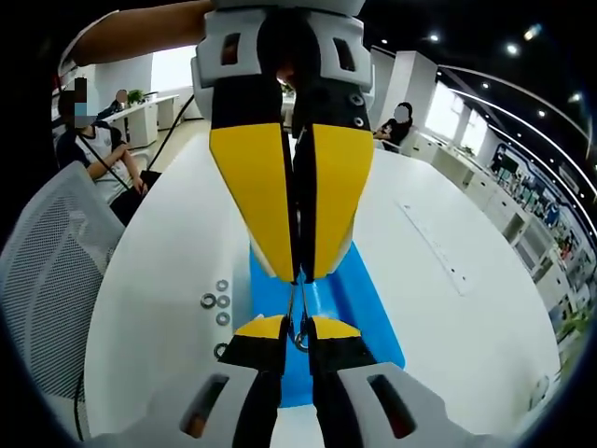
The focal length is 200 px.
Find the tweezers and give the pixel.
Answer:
(304, 306)

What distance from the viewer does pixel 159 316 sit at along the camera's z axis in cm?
16.4

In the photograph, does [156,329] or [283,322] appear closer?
[283,322]

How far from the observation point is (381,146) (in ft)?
6.803

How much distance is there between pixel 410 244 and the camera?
0.340 metres

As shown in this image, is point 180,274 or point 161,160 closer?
point 180,274

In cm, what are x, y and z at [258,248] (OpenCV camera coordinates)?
(-1.2, 0.6, 5.5)

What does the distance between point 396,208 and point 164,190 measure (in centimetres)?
52.1

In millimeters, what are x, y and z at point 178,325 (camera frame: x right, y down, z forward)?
(-132, 105, 165)

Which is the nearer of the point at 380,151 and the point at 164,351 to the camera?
the point at 164,351

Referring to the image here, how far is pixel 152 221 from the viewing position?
26.8cm

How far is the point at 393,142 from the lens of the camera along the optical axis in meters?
2.081

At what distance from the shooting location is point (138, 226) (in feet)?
0.827

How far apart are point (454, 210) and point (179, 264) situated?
2.464 ft

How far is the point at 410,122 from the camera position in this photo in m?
1.906

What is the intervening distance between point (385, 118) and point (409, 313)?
453.5 centimetres

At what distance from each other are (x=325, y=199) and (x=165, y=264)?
253 millimetres

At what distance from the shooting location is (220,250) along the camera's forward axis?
0.838ft
